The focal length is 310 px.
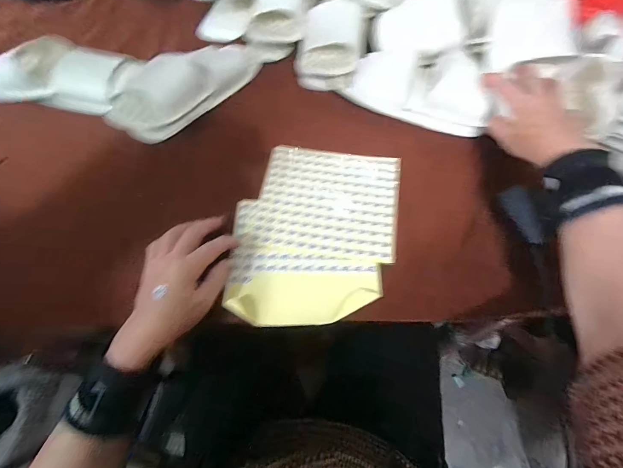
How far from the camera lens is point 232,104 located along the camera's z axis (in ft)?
1.628

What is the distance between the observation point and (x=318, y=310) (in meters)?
0.329

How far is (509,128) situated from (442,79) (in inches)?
4.84

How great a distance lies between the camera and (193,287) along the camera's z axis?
12.55 inches

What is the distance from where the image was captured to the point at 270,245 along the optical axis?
1.213ft

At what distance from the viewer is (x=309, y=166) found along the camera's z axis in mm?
428

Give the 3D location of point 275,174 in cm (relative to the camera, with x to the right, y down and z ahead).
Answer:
(-4.8, -8.0, 42.2)

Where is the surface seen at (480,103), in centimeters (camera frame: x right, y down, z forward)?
(22.9, -17.6, 42.7)

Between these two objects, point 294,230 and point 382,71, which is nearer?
point 294,230

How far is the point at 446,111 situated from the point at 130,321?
1.544ft

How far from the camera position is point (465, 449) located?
3.024ft

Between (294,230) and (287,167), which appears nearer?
(294,230)

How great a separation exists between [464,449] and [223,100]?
112.4 cm

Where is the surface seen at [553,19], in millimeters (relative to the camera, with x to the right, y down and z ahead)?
(311, -275, 406)

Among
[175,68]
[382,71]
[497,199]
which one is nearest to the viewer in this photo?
[497,199]

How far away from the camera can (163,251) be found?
0.330 m

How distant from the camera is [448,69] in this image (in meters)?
0.444

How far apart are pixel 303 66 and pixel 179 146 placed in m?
0.230

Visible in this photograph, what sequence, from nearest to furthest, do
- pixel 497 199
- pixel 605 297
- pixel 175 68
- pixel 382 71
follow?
pixel 605 297 → pixel 497 199 → pixel 175 68 → pixel 382 71

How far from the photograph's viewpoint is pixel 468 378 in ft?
3.313

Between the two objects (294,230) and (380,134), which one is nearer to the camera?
(294,230)

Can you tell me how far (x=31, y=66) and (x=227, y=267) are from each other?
0.468m

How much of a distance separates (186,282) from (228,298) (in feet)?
0.152
